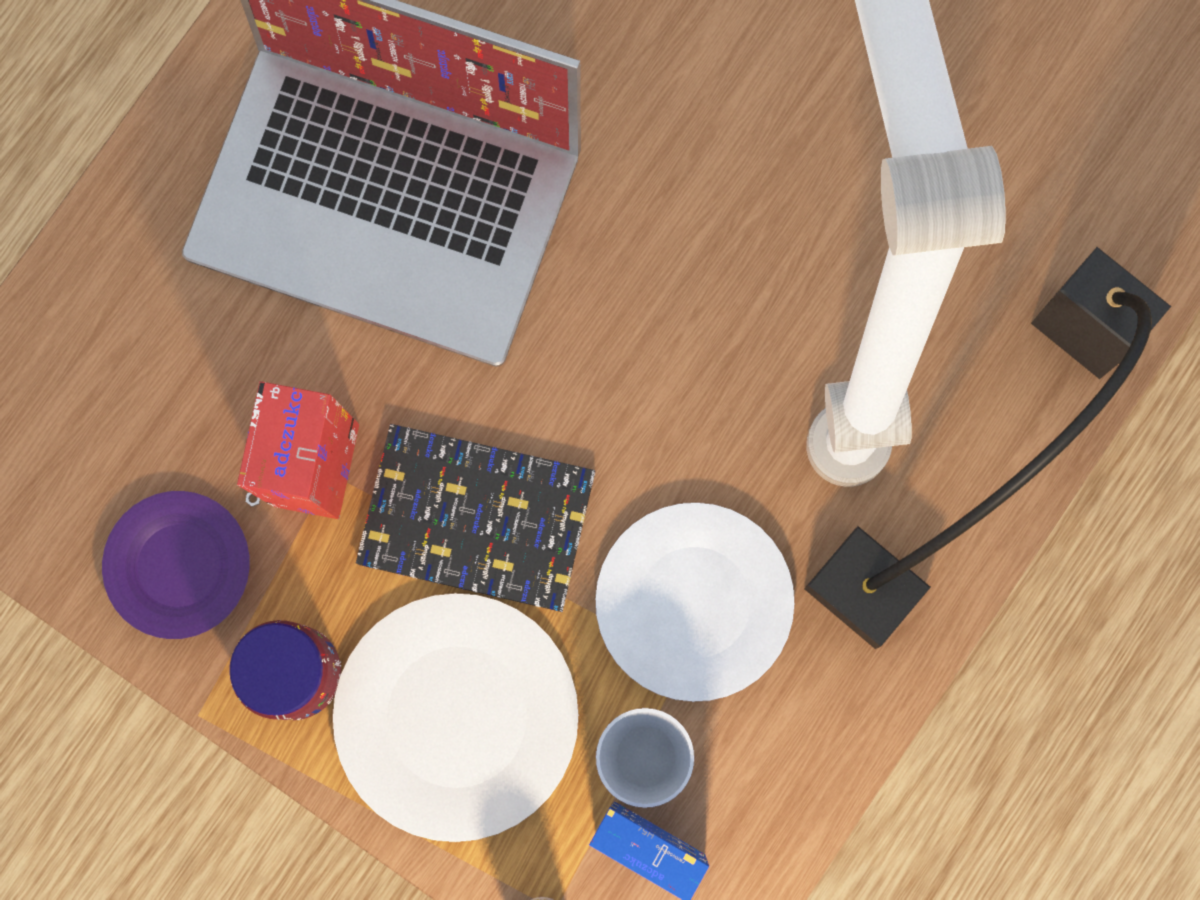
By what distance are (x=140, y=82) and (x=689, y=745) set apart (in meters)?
1.364

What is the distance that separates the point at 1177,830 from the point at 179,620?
130.7 cm

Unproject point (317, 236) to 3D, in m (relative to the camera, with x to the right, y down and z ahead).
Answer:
(-0.273, -0.207, 1.984)

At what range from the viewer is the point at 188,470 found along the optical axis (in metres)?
1.968

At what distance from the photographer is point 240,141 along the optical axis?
200.0 centimetres

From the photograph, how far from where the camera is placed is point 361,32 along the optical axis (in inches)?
74.01

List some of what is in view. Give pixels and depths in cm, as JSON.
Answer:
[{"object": "laptop", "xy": [393, 169], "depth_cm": 199.1}, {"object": "box", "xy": [298, 450], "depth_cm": 179.0}]

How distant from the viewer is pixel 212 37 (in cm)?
202.8

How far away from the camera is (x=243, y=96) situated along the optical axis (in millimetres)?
2006

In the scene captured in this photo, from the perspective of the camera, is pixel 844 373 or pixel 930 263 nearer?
pixel 930 263

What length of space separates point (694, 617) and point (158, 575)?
1.677 feet

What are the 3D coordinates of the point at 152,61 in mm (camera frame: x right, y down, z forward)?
(-595, -516, 2725)

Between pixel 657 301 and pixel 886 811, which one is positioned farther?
pixel 886 811

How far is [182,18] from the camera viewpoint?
2732 millimetres

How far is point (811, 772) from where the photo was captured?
191.0 centimetres

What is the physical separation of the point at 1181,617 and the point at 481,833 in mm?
1095

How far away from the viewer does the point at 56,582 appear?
1.957 metres

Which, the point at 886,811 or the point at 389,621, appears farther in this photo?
the point at 886,811
